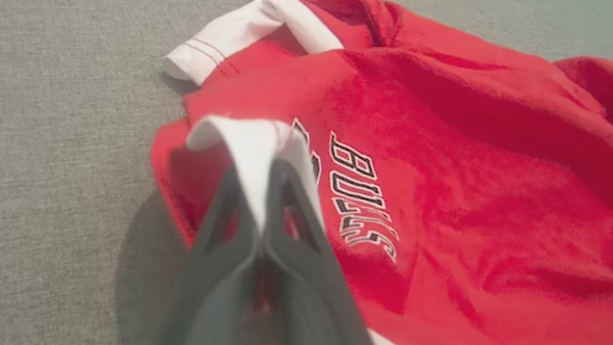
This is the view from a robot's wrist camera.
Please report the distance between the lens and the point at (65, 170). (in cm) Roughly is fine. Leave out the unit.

17

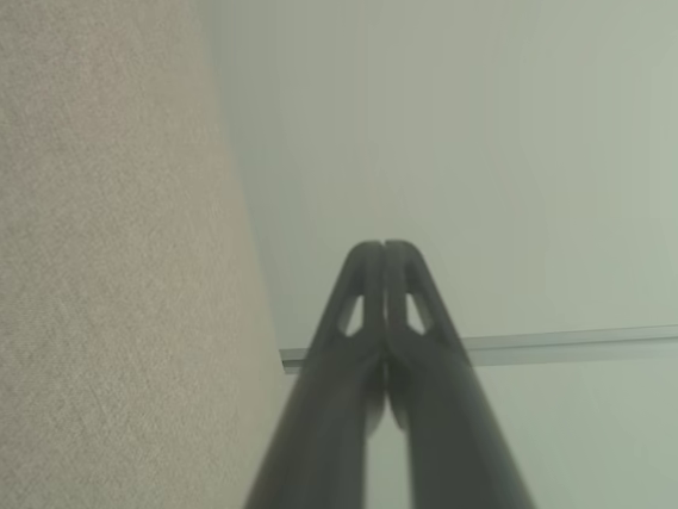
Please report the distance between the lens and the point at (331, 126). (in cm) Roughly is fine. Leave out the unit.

77

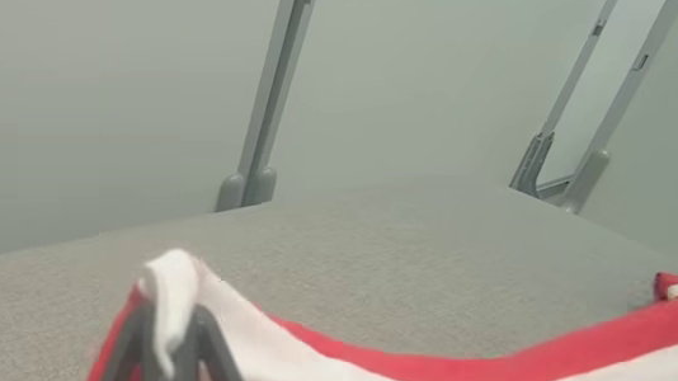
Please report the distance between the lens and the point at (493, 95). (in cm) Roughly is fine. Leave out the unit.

130

